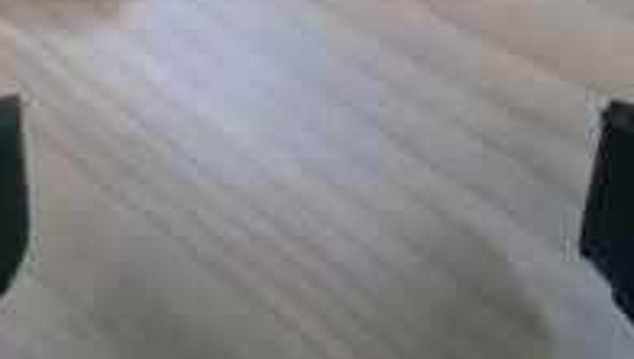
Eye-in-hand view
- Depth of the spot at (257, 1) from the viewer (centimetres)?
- The depth is 14.0 cm.
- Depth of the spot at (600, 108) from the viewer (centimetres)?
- The depth is 13.4 cm.
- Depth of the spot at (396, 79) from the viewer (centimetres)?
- The depth is 13.4 cm.
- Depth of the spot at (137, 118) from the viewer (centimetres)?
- The depth is 12.8 cm.
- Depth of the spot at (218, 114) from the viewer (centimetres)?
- The depth is 12.9 cm.
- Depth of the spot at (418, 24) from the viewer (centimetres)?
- The depth is 14.0 cm.
